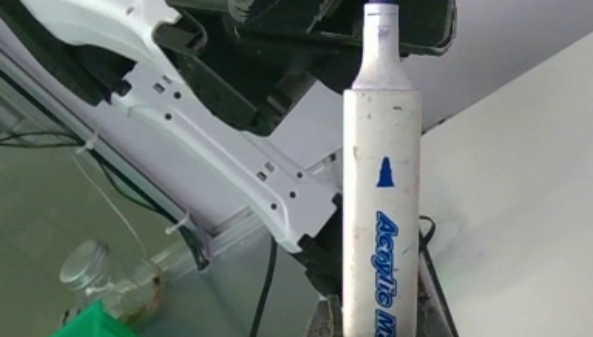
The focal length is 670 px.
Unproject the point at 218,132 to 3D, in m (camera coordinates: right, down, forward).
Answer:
(-0.060, -0.028, 0.554)

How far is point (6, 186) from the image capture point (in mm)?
995

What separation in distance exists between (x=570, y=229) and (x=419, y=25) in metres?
0.49

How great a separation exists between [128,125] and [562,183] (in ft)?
1.71

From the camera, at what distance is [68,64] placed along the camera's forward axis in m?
0.52

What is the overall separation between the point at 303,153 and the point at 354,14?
0.76m

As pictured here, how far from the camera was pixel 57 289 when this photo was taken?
3.559 feet

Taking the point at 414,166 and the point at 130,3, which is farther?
the point at 130,3

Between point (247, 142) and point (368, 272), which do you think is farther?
point (247, 142)

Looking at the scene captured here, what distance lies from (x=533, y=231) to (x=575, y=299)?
9.7 centimetres

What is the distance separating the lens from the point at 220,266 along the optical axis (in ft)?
2.99

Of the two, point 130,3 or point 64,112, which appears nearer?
point 130,3

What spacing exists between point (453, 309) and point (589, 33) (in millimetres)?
456

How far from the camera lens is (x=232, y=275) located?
34.57 inches

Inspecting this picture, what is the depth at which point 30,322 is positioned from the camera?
1148 mm

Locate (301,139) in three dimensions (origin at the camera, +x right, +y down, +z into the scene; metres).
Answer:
(0.010, -0.037, 0.914)

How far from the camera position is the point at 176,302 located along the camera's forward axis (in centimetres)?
91.6

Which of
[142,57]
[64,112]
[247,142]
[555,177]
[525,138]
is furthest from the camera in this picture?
[64,112]

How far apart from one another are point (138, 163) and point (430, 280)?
0.43 meters

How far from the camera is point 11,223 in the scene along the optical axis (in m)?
1.03

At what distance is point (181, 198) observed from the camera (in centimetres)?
92.7

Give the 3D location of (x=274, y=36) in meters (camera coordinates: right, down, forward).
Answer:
(-0.005, -0.034, 0.183)

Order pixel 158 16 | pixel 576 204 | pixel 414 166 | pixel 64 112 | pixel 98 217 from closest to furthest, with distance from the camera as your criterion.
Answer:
pixel 414 166 → pixel 158 16 → pixel 576 204 → pixel 64 112 → pixel 98 217
